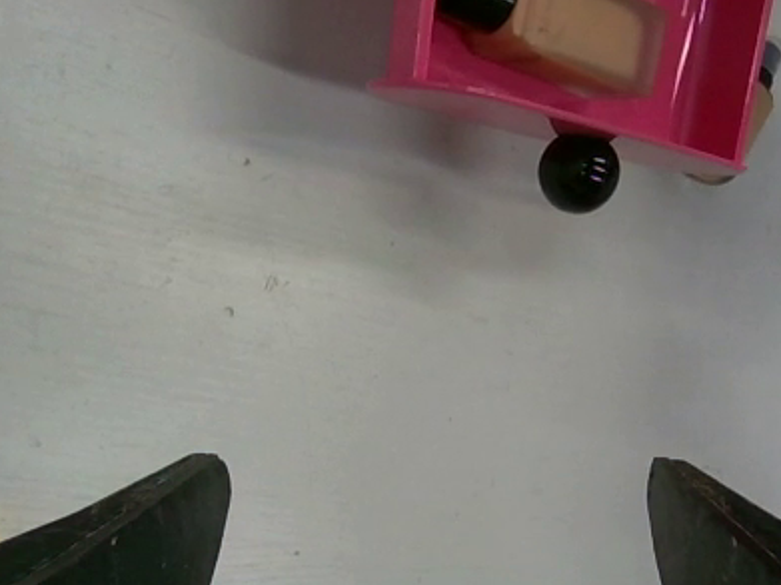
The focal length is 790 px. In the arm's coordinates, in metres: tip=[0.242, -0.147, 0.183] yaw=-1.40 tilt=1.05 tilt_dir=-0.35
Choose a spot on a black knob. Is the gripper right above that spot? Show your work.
Black knob: at (578, 172)
Going straight down, the gripper lands at: (145, 419)
Error right in the image ≈ 0.125 m
Error up in the image ≈ 0.089 m
Image right, in the arm's axes = (cos(yaw), sin(yaw)) = (cos(-1.40), sin(-1.40)) = (0.170, -0.985)
Image up, in the arm's axes = (-sin(yaw), cos(yaw)) = (0.985, 0.170)
Move = error right · image right + error up · image up = 0.125 · (0.170, -0.985) + 0.089 · (0.985, 0.170) = (0.109, -0.108) m
Goal = tip + move = (0.242, -0.147) + (0.109, -0.108) = (0.351, -0.255) m
Distance to move = √(0.109² + (-0.108)²) = 0.153 m
Lined up (within 0.02 m)? 0.153 ≥ 0.02, so no
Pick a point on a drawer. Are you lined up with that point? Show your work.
Drawer: at (718, 38)
Going straight down, the gripper lands at: (145, 419)
Error right in the image ≈ 0.210 m
Error up in the image ≈ 0.158 m
Image right, in the arm's axes = (cos(yaw), sin(yaw)) = (cos(-1.40), sin(-1.40)) = (0.170, -0.985)
Image up, in the arm's axes = (-sin(yaw), cos(yaw)) = (0.985, 0.170)
Move = error right · image right + error up · image up = 0.210 · (0.170, -0.985) + 0.158 · (0.985, 0.170) = (0.191, -0.180) m
Goal = tip + move = (0.242, -0.147) + (0.191, -0.180) = (0.433, -0.327) m
Distance to move = √(0.191² + (-0.180)²) = 0.262 m
Lined up (within 0.02 m)? 0.262 ≥ 0.02, so no
